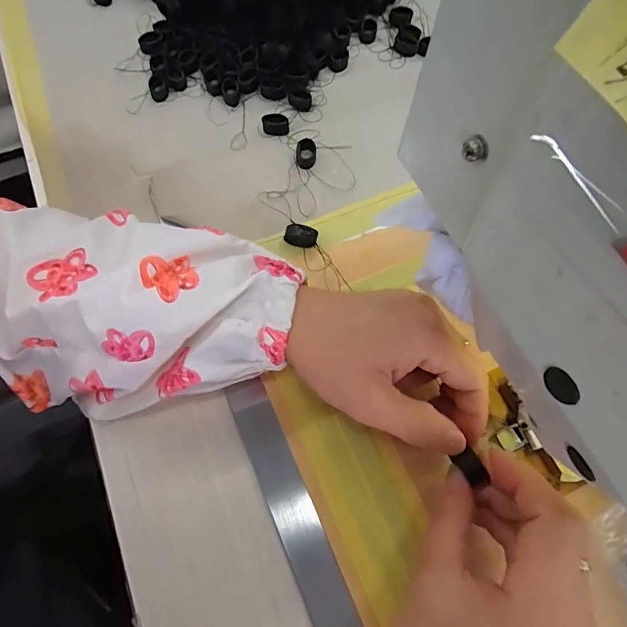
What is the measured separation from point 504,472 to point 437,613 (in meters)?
0.06

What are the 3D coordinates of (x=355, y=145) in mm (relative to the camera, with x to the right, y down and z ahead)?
(31, -124, 310)

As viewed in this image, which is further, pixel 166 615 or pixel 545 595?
pixel 166 615

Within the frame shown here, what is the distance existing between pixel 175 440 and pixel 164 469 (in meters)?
0.02

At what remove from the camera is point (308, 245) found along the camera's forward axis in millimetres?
282

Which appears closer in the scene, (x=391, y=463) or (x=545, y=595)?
(x=545, y=595)

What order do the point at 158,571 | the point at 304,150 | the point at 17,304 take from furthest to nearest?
the point at 304,150, the point at 158,571, the point at 17,304

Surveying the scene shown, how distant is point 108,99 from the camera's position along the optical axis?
1.045 ft

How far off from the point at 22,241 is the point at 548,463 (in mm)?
296

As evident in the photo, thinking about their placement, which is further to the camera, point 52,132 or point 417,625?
point 52,132

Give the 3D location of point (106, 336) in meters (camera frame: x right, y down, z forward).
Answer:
(-0.095, 0.011, 0.193)

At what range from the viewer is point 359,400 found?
0.655ft

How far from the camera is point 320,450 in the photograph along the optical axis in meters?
0.24

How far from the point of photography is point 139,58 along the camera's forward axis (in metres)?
0.34

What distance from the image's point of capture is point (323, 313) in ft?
0.68

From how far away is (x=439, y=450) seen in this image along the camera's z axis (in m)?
0.20

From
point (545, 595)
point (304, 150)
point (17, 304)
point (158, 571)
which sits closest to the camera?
point (545, 595)

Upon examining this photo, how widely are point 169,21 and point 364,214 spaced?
242 mm

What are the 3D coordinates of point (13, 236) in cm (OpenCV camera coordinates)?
(-15.2, -3.9, 21.1)

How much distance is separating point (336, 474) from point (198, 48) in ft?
1.13

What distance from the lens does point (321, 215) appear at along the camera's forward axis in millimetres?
295

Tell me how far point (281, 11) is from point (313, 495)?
0.38 meters

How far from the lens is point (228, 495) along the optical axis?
0.769 ft
